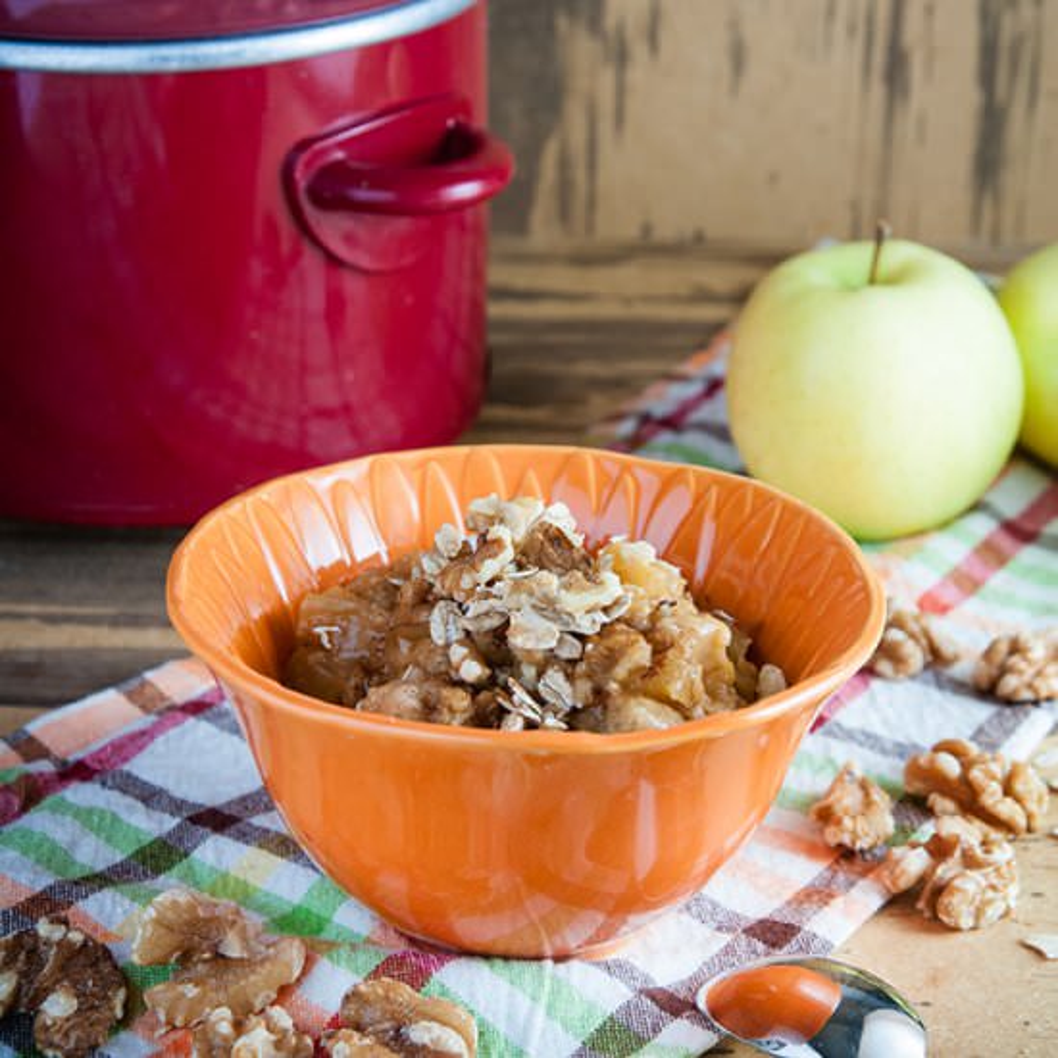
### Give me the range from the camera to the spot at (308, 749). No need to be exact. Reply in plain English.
The distance from the camera to the spot at (308, 749) is 473 millimeters.

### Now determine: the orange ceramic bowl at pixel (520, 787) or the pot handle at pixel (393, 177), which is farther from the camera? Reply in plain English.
In this photo, of the orange ceramic bowl at pixel (520, 787) and the pot handle at pixel (393, 177), the more distant one is the pot handle.

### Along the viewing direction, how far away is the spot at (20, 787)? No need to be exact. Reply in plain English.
The spot at (20, 787) lies at roughly 557 millimeters from the camera.

